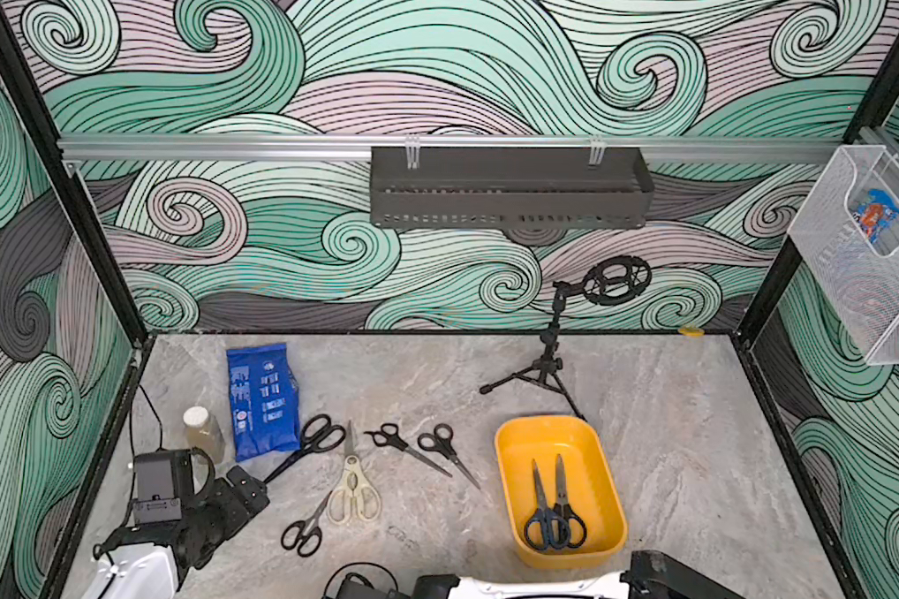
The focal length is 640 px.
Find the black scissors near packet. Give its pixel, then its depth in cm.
(318, 435), 107.8 cm
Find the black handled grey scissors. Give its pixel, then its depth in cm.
(305, 537), 95.9 cm
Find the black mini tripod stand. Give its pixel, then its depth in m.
(619, 280), 0.920 m
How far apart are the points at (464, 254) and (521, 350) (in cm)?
21.5
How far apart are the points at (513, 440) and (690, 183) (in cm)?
50.6
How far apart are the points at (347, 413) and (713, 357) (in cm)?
69.4
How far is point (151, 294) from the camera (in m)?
1.21
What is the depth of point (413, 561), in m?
0.94
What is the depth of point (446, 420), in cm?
110.7
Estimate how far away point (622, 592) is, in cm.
49.9
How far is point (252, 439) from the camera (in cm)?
105.9
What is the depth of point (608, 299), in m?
0.94
